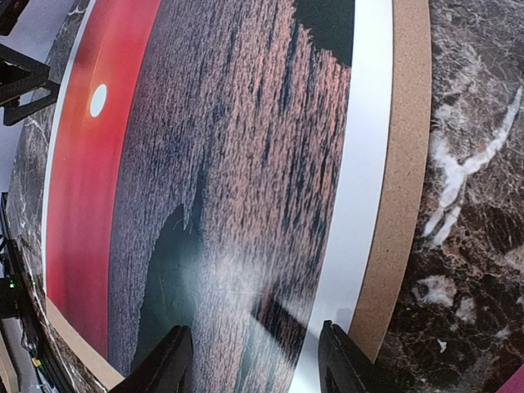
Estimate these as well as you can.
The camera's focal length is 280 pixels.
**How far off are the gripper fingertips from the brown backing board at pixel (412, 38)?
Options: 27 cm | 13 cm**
13 cm

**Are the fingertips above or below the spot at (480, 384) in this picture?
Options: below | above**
above

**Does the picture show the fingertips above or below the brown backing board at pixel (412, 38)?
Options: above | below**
below

